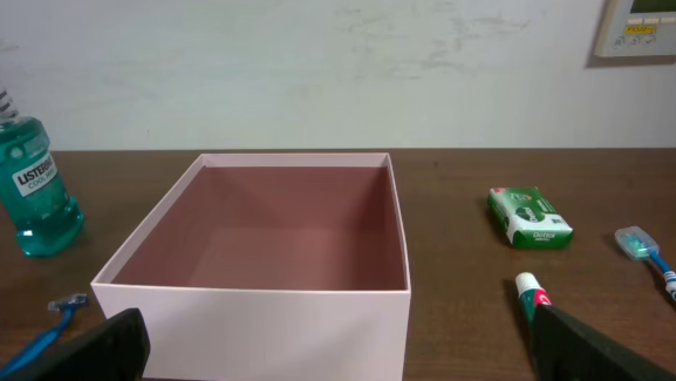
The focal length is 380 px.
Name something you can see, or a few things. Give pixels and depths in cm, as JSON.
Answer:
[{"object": "toothpaste tube", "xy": [530, 291], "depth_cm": 31.1}]

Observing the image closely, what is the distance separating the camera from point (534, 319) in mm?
93

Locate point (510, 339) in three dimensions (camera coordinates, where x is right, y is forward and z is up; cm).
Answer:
(13.3, 29.6, -11.5)

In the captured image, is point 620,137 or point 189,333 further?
point 620,137

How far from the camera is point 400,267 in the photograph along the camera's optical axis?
0.247 m

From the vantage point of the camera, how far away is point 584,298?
1.090ft

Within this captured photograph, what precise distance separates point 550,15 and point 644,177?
0.259 metres

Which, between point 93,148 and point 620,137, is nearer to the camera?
point 620,137

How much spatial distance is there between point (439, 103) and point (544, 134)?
17.9 cm

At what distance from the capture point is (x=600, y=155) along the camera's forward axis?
59.4cm

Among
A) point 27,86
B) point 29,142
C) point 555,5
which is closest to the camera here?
point 29,142

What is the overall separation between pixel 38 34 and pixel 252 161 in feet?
1.519

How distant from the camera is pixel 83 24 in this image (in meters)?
0.555

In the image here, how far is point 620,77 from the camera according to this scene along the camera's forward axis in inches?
22.41

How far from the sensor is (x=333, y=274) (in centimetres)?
36.4

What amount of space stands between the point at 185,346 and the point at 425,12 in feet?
1.667

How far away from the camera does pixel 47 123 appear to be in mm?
635

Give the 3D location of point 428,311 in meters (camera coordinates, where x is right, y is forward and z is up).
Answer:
(0.076, 0.322, -0.102)
